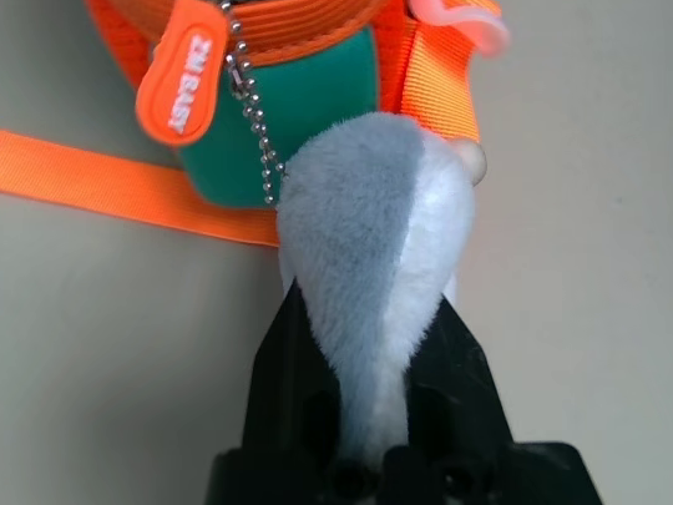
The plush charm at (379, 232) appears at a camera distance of 0.087 metres.
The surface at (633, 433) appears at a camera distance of 0.163 metres.
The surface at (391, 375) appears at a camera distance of 0.078 metres.
